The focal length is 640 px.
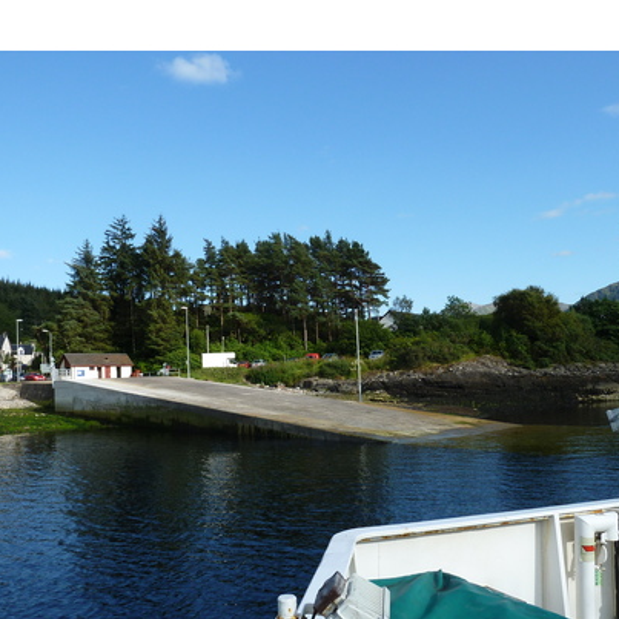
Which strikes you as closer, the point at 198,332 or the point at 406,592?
the point at 406,592

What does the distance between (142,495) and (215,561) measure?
678cm

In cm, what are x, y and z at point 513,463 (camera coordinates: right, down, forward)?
(659, 495, 2005)

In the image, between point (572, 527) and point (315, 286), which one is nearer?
point (572, 527)

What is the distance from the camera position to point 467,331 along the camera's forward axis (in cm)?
6155

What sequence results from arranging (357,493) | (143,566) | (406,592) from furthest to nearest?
(357,493), (143,566), (406,592)

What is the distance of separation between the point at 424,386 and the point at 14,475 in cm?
3261

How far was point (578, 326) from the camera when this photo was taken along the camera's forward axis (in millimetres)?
59682

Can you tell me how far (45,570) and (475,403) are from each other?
32.3m

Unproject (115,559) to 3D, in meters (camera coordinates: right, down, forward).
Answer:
(-3.67, 4.75, 11.87)

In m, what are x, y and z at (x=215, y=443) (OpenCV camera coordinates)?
(-3.96, 5.66, 26.75)

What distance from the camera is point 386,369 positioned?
54.7 m

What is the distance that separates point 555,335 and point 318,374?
23.4 m

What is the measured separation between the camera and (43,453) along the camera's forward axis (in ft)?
81.9

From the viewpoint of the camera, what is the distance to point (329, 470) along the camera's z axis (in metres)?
19.9

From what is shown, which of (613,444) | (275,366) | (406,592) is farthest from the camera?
(275,366)

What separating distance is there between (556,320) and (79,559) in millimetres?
55255

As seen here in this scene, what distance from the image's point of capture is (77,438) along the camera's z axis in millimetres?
29218

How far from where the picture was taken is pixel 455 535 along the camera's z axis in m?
4.82

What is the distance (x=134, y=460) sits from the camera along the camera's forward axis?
23.4 metres

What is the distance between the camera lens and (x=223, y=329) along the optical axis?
208 feet

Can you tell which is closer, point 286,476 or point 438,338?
point 286,476

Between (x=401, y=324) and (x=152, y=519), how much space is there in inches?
2111
